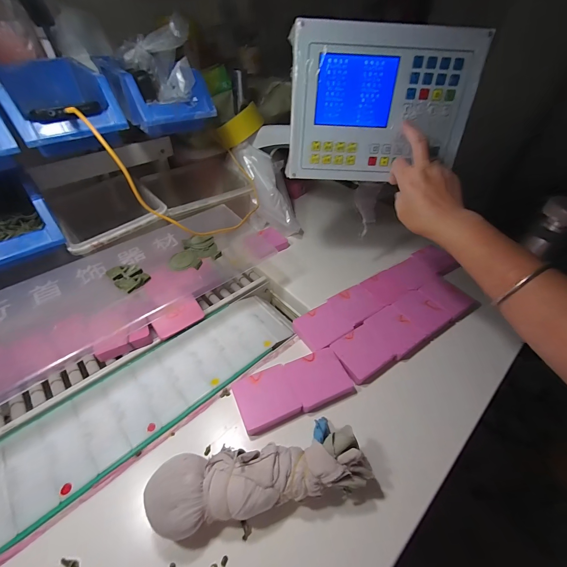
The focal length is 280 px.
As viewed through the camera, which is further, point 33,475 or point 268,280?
point 268,280

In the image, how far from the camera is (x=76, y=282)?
0.399 m

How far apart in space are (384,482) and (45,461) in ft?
1.301

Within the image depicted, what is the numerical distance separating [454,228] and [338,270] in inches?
12.26

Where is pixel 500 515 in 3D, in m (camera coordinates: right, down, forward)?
(0.756, 0.807, 0.974)

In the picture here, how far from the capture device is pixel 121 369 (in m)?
0.413

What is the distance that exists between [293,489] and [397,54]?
0.528 meters

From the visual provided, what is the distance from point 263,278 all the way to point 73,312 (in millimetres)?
312

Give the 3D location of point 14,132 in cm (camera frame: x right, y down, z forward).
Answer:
(-32.0, -17.9, 33.3)

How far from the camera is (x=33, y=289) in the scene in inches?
15.19

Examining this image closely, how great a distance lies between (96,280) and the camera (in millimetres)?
412

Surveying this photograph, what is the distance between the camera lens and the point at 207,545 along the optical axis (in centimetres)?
28.4

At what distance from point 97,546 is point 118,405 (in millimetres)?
141

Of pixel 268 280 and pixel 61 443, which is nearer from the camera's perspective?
pixel 61 443

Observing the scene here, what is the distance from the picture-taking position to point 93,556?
0.912 feet

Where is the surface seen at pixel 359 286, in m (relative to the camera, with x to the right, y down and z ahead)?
(0.143, 0.006, 0.525)

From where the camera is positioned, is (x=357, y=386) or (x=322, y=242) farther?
(x=322, y=242)

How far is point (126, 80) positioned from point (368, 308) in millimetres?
508

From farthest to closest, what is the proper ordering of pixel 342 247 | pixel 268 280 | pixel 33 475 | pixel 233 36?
pixel 233 36 → pixel 342 247 → pixel 268 280 → pixel 33 475

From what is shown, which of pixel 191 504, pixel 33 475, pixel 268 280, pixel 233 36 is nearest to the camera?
pixel 191 504

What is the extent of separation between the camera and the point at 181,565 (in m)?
0.272

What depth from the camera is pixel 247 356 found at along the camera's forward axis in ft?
1.414

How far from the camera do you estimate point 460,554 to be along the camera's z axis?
0.965m
